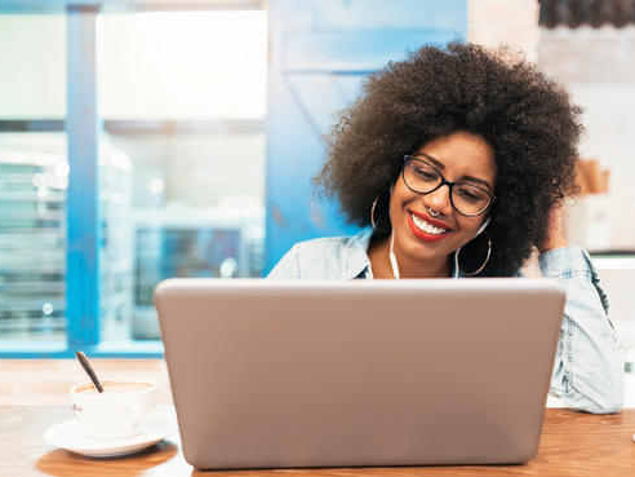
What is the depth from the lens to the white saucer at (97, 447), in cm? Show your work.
Opposite edges: (46, 442), (176, 422)
Actual size parallel to the image plane ≈ 17.0 cm
Size in pixels = √((176 − 46)² + (442 − 422)²) = 132 px
Focal length ≈ 620 px
Distance = focal length × actual size ÷ size in pixels = 620 × 17.0 ÷ 132 = 79.8 cm
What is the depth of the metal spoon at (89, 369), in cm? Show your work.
Opposite edges: (78, 351), (101, 393)
Actual size parallel to the image plane ≈ 6.4 cm
Size in pixels = √((101 − 78)² + (393 − 351)²) = 48 px
Distance = focal length × actual size ÷ size in pixels = 620 × 6.4 ÷ 48 = 82.7 cm
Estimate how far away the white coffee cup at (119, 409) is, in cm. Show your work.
Opposite edges: (72, 408), (158, 403)
Actual size parallel to the image plane ≈ 10.9 cm
Size in pixels = √((158 − 72)² + (408 − 403)²) = 86 px
Distance = focal length × actual size ÷ size in pixels = 620 × 10.9 ÷ 86 = 78.6 cm
